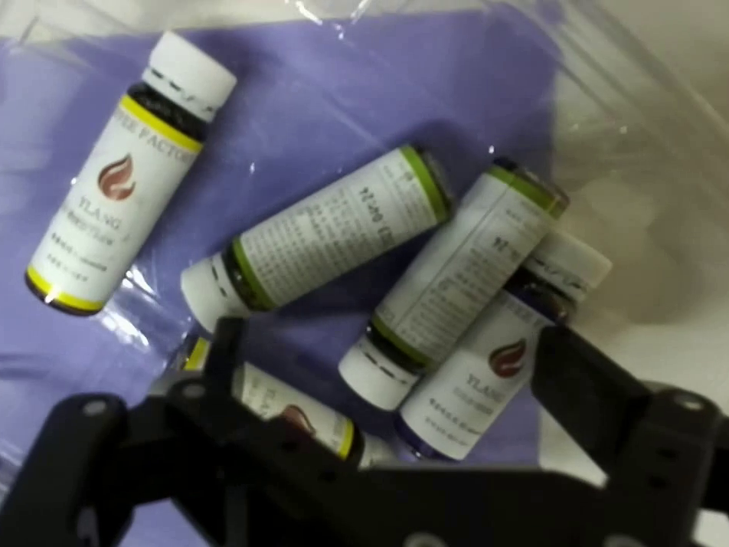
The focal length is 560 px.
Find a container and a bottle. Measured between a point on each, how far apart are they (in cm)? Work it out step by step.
Container: pixel (518, 79), depth ~ 16.5 cm
Bottle: pixel (151, 140), depth ~ 15.1 cm
Gap in the image plane ~ 10.7 cm
Depth gap = 16.5 - 15.1 = 1.4 cm
Straight-line distance = sqrt(gap in the image plane**2 + depth gap**2) = sqrt(10.7**2 + 1.4**2) = 10.8 cm
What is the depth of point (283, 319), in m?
0.184
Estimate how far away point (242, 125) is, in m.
0.170
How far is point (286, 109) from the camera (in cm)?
16.9
